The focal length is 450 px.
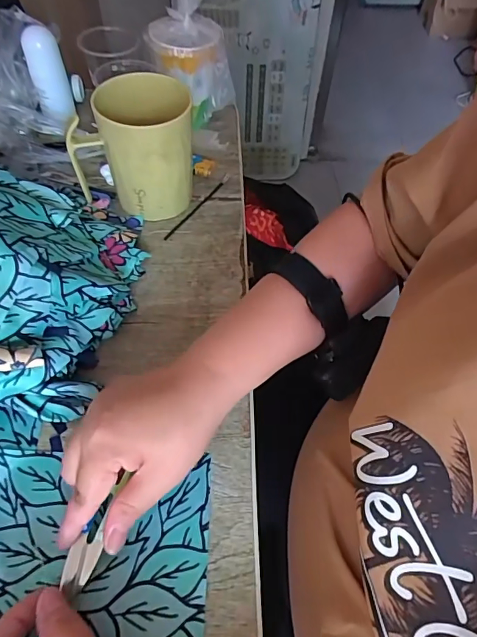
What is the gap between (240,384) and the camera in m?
0.29

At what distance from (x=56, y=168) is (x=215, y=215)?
0.569 ft

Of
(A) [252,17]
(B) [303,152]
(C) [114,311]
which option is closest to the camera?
(C) [114,311]

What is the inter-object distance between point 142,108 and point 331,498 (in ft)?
1.21

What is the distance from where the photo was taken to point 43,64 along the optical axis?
18.40 inches

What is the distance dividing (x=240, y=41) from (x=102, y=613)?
4.471ft

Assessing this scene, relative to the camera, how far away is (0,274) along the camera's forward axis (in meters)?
0.31

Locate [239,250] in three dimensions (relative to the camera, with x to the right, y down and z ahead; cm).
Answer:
(0.1, -6.5, 42.6)

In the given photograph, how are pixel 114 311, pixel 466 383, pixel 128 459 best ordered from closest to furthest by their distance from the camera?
pixel 466 383 → pixel 128 459 → pixel 114 311

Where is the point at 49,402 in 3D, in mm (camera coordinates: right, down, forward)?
(-133, 59, 318)

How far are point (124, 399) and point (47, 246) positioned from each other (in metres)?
0.15

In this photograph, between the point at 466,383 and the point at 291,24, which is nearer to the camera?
the point at 466,383

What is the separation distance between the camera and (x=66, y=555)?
27.4 cm

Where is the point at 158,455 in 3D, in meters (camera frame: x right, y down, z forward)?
(-0.047, 0.080, 0.262)

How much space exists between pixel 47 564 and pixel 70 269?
0.20 m

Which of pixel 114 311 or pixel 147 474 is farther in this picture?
pixel 114 311

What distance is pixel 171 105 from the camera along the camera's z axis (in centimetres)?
40.9

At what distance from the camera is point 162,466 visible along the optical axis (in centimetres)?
26.4

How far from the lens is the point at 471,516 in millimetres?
177

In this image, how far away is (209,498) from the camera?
0.989 ft

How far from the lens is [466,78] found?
6.797ft

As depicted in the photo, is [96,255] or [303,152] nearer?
[96,255]

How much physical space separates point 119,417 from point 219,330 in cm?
8.5
